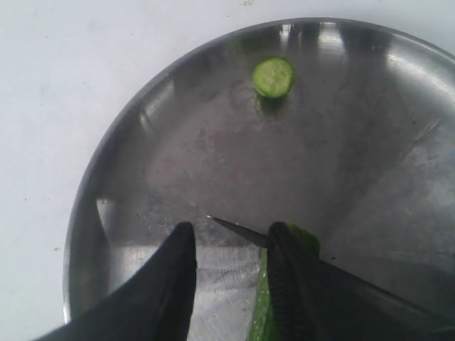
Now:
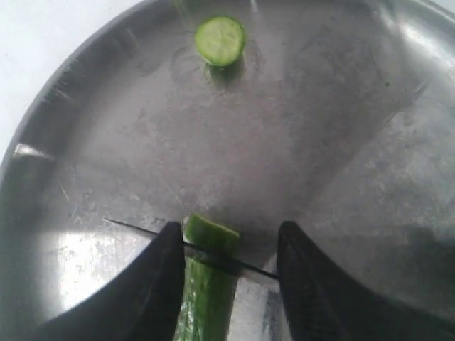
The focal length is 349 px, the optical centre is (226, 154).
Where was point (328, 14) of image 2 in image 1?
[365, 60]
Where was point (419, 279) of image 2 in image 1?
[436, 293]
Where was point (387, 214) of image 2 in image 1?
[410, 235]
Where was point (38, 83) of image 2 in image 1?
[116, 101]
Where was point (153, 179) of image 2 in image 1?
[208, 189]
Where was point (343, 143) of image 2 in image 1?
[374, 170]
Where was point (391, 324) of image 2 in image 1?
on the gripper
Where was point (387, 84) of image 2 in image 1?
[413, 122]
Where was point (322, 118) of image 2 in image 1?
[356, 148]
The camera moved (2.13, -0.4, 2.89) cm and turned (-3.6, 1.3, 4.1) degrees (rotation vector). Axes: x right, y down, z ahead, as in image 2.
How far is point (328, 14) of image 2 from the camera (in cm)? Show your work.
In image 1: (365, 60)
Lens distortion: small
Corrected for the turn = (365, 60) rotated by (3.6, -1.3, -4.1) degrees = (351, 27)
Disparity in x = 351 - 328 = 23 px
Pixels from centre = 351 - 226 = 125 px
Depth = (focal length * move right - pixels from centre * move ahead) / disparity = (349 * 2.13 - 125 * 2.89) / 23 = (743.37 - 361.25) / 23 = 382.12 / 23 = 16.6 cm
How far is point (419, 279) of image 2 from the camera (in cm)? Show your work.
In image 1: (436, 293)
Lens distortion: small
Corrected for the turn = (436, 293) rotated by (3.6, -1.3, -4.1) degrees = (429, 252)
Disparity in y = 252 - 279 = -27 px
Pixels from centre = 252 - 154 = 98 px
Depth = (focal length * move down - pixels from centre * move ahead) / disparity = (349 * (-0.4) - 98 * 2.89) / (-27) = (-139.6 - 283.22) / (-27) = -422.82 / (-27) = 15.7 cm
